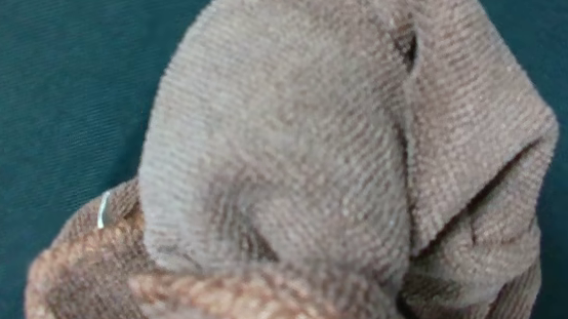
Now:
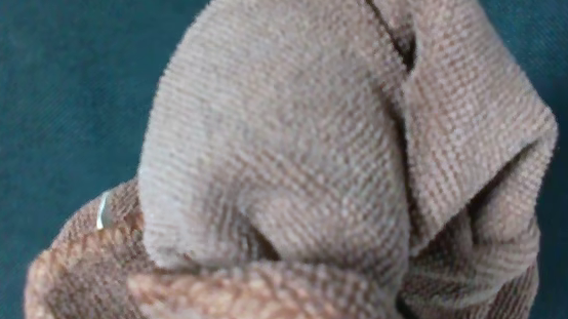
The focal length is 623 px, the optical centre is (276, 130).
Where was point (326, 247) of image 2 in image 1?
moved
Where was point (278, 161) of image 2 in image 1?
moved
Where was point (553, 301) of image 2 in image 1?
out of view
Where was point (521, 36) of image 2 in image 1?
out of view
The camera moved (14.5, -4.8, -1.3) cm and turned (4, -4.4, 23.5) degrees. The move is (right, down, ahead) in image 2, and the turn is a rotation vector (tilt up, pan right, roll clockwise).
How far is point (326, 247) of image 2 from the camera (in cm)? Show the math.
Same point in image 1: it moved, so can't triangulate
Estimated depth ≈ 8.6 cm
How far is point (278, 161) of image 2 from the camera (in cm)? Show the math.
Same point in image 1: it moved, so can't triangulate
Estimated depth ≈ 8.8 cm
